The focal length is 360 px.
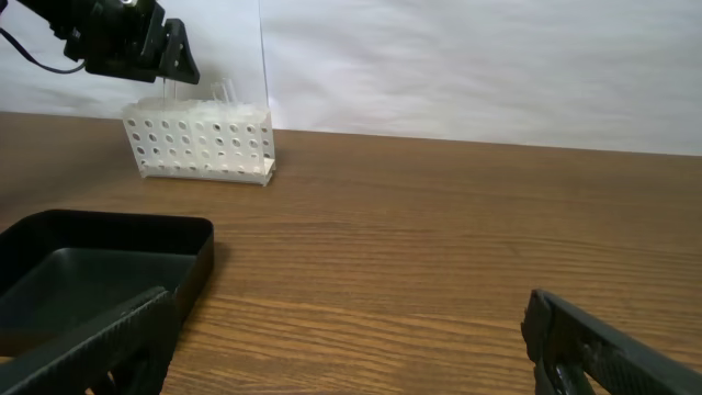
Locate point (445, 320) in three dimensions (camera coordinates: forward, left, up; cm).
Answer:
(30.4, -8.2, -10.2)

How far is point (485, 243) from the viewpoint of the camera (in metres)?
0.391

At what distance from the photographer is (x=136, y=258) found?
35.6cm

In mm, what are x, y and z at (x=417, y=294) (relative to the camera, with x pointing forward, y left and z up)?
(328, -62, -85)

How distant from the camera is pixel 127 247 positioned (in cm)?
36.0

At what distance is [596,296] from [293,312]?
0.909ft

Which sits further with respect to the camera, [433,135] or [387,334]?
[433,135]

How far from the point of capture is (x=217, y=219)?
41.7 centimetres

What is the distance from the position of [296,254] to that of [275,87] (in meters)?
0.349

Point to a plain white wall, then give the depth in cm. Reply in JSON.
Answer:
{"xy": [495, 66], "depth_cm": 54.8}

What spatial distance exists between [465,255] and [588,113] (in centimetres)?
38.2

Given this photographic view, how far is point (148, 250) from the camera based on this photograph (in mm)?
360

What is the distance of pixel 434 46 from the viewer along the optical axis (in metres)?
0.544

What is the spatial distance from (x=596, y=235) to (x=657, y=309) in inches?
4.17

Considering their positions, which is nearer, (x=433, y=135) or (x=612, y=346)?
(x=612, y=346)

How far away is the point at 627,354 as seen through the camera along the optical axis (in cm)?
6.6

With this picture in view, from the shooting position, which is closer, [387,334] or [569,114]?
[387,334]

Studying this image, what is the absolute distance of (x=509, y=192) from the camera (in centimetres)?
48.1
